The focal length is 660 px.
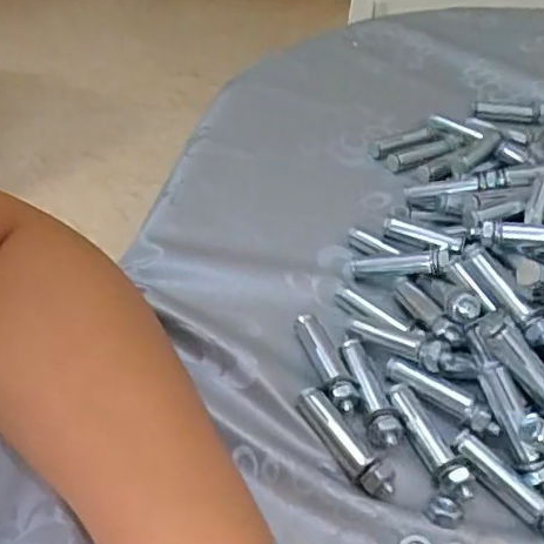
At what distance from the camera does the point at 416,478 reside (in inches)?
10.69

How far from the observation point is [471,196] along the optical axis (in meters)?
0.359

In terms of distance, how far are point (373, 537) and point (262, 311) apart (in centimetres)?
12.3

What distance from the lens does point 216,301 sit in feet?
1.112

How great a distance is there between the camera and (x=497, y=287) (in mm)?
305

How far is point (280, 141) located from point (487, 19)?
0.901 feet

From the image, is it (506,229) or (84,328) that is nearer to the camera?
(84,328)

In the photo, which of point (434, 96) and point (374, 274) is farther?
point (434, 96)

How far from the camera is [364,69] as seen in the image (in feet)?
1.711

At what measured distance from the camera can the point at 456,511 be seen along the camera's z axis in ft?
0.834

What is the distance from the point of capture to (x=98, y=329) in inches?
9.52

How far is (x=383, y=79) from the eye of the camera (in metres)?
0.514

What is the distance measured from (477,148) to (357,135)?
0.079 metres

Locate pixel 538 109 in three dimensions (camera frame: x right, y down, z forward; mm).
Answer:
(190, -115, 470)

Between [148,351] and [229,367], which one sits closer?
[148,351]

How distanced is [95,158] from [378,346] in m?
1.548

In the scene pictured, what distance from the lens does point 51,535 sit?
25.0cm

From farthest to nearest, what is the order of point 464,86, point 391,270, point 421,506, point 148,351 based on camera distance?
point 464,86
point 391,270
point 421,506
point 148,351

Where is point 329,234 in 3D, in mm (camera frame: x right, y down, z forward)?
(33, -21, 378)

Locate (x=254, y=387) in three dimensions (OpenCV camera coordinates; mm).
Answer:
(-8, 52, 300)

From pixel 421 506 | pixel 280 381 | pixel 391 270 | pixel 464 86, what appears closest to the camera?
pixel 421 506

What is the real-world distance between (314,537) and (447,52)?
1.406ft

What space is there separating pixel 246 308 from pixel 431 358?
0.097 metres
